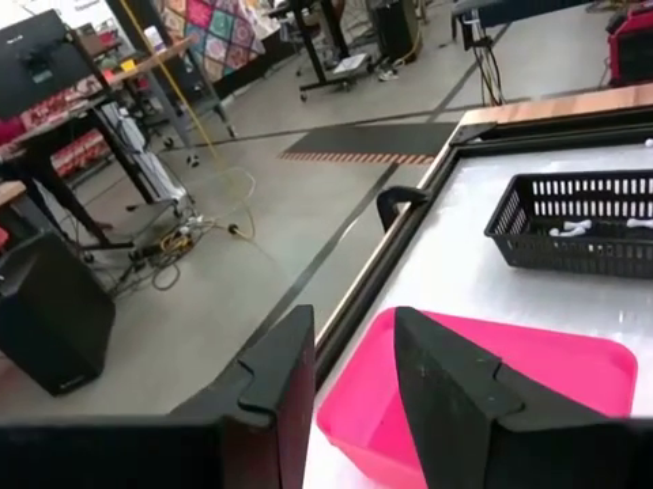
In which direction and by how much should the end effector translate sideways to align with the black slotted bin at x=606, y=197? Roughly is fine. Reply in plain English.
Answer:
284 mm right, more or less.
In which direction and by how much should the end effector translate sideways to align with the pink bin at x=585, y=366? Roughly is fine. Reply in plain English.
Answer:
174 mm right, more or less.
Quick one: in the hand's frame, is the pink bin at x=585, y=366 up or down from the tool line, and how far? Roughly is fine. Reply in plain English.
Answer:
Nudge it 122 mm down.
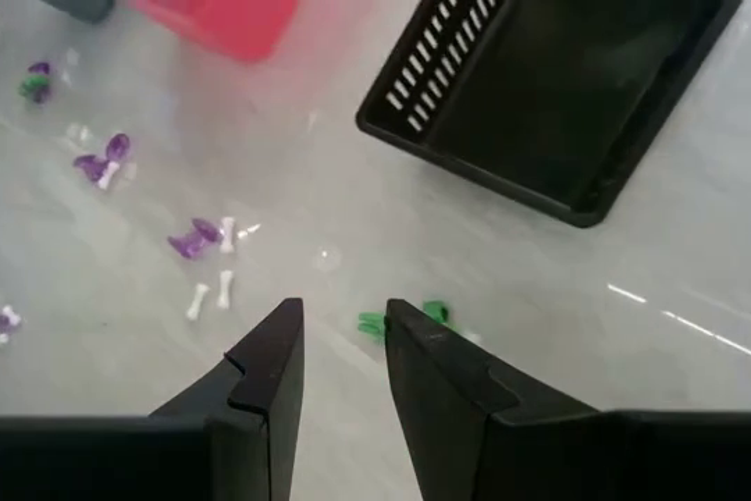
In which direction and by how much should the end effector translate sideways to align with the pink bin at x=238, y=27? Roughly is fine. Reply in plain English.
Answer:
57 mm left, more or less.
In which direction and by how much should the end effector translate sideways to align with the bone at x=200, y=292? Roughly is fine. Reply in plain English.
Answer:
85 mm left, more or less.
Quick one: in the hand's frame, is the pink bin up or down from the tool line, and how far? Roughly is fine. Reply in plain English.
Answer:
Nudge it 86 mm up.
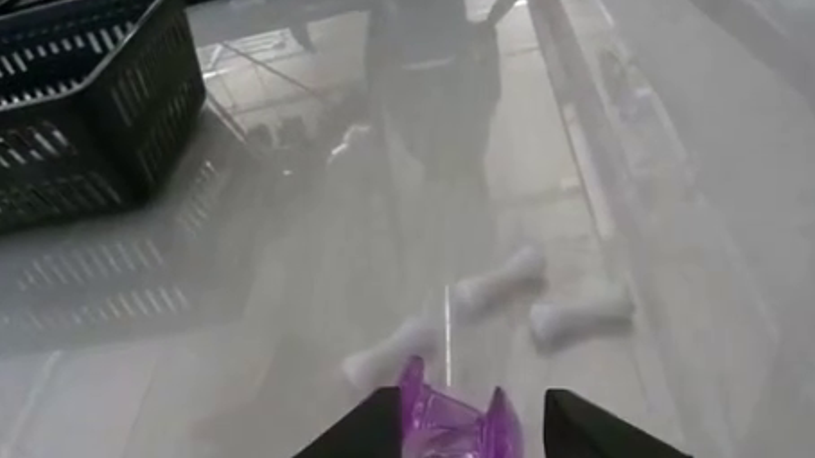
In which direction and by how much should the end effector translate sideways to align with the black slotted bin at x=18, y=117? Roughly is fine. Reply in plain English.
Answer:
143 mm left, more or less.
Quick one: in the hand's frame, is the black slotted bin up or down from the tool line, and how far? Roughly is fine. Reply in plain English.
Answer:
Nudge it 51 mm up.
